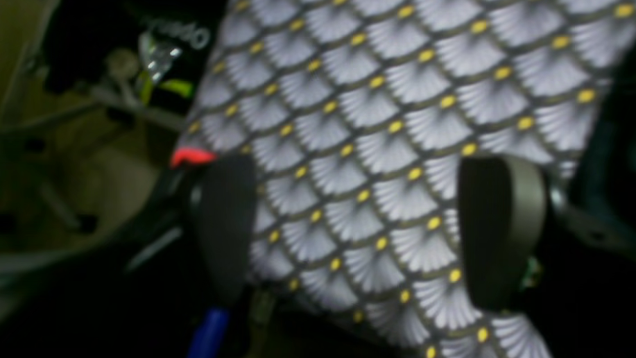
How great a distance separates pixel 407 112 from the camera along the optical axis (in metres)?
0.19

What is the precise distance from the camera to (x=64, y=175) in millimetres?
1416

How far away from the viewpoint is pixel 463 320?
0.17 metres

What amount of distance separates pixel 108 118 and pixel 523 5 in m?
1.44

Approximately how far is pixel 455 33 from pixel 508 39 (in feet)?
0.09

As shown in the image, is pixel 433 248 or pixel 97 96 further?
pixel 97 96

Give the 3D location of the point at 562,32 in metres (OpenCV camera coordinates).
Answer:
(0.115, -0.069, 0.168)

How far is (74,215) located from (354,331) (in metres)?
1.41

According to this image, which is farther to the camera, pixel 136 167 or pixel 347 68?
pixel 136 167

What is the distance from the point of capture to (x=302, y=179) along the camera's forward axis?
0.700ft

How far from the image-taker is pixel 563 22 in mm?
169

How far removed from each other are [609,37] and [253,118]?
0.18 meters

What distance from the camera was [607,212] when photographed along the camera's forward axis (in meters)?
0.15

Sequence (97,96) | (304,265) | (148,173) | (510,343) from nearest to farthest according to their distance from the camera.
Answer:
(510,343), (304,265), (97,96), (148,173)

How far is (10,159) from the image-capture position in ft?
4.58

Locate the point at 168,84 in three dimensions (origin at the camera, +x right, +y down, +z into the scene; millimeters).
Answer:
(-290, -185, 794)

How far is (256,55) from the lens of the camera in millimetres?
233

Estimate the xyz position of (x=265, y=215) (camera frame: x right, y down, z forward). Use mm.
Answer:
(-29, 21, 220)

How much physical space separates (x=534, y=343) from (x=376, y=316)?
7.4 cm

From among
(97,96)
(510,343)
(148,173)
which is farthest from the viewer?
(148,173)

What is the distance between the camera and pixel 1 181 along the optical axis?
1.43 meters

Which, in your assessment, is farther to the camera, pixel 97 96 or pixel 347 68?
pixel 97 96

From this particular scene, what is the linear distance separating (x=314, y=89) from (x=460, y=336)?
5.90 inches
